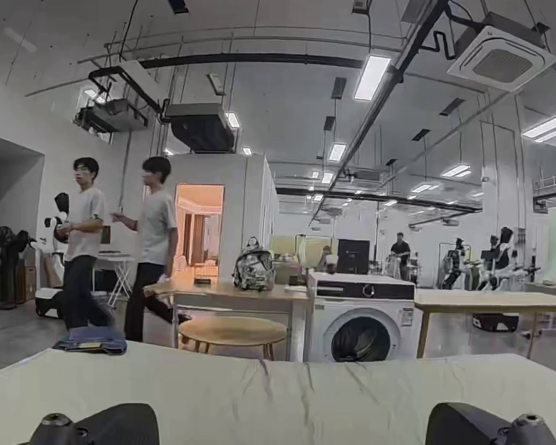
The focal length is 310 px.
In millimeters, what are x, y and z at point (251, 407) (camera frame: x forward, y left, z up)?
(742, 78, -510)

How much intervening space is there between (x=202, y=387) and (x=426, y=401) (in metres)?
0.776

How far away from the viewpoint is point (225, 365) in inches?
41.25

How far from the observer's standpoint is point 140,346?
103.4cm

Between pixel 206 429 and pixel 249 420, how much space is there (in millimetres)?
131

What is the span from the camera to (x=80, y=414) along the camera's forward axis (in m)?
0.498

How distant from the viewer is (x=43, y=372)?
1.987ft

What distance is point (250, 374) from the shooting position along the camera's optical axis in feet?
3.273

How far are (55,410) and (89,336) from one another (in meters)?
0.483

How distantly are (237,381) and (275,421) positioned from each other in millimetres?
270

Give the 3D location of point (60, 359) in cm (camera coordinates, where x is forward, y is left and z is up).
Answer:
(71.5, 67.0, -39.1)

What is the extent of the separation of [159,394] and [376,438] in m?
0.598

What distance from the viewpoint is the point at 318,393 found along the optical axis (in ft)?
2.975

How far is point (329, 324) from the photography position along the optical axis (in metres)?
1.621

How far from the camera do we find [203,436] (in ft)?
1.826

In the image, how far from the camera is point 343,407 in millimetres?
813

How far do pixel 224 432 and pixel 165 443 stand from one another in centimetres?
15.4

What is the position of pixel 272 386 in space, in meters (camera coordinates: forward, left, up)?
(0.918, 0.023, -0.542)
